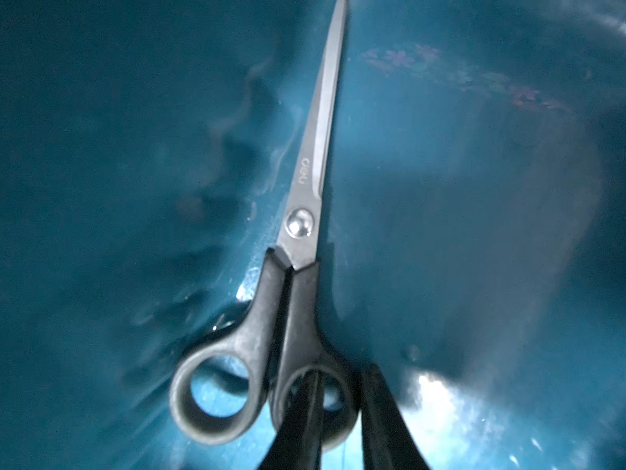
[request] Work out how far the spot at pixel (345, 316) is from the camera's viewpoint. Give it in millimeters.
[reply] 92 millimeters.
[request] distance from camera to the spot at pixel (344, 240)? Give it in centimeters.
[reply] 8.8 centimeters.
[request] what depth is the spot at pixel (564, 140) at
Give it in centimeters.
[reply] 7.1 centimeters.
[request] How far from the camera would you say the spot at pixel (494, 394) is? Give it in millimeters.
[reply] 84 millimeters.
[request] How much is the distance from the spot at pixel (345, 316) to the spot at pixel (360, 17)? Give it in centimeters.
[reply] 8.8 centimeters.
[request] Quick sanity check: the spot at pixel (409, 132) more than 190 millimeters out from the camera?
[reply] No.
